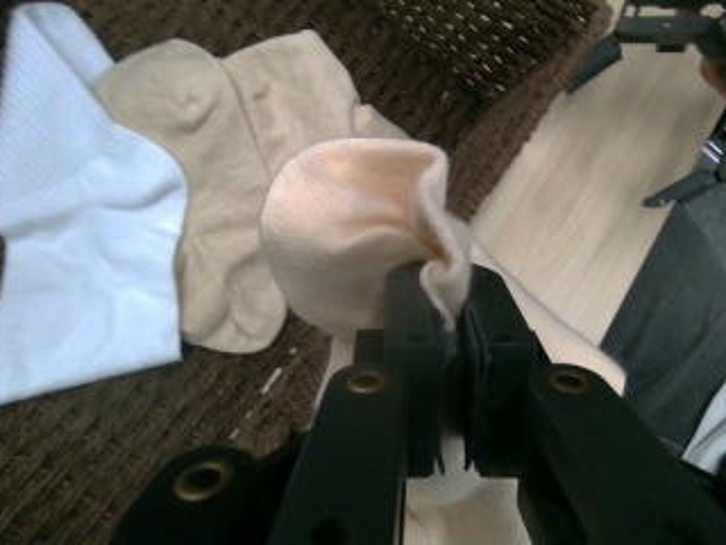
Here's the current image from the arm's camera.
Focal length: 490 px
[INFO] depth at the white sock at x=71, y=244: 10.0 inches
[INFO] depth at the spot at x=121, y=416: 10.0 inches
[INFO] depth at the spot at x=718, y=309: 16.7 inches
[INFO] depth at the beige sock at x=348, y=232: 4.3 inches
[INFO] depth at the spot at x=110, y=144: 9.8 inches
[INFO] depth at the spot at x=207, y=319: 10.3 inches
